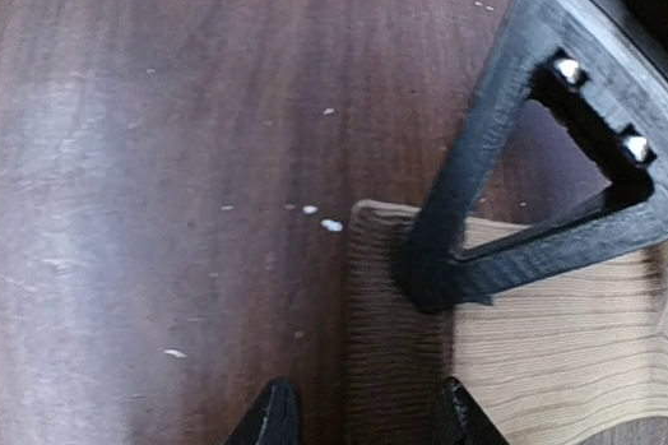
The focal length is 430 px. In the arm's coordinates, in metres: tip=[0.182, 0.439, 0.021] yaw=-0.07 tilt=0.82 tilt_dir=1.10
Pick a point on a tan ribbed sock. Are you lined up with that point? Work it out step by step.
Tan ribbed sock: at (578, 353)
Going straight down, the gripper lands at: (348, 391)
Error right in the image ≈ 0.088 m
Error up in the image ≈ 0.000 m
Image right, in the arm's axes = (cos(yaw), sin(yaw)) = (cos(-0.07), sin(-0.07)) = (0.998, -0.070)
Image up, in the arm's axes = (-sin(yaw), cos(yaw)) = (0.070, 0.998)
Move = error right × image right + error up × image up = 0.088 × (0.998, -0.070) + 0.000 × (0.070, 0.998) = (0.088, -0.006) m
New position = tip + move = (0.182, 0.439) + (0.088, -0.006) = (0.270, 0.433) m
Distance to move = √(0.088² + (-0.006)²) = 0.088 m
Lined up (within 0.02 m)? 0.088 ≥ 0.02, so no
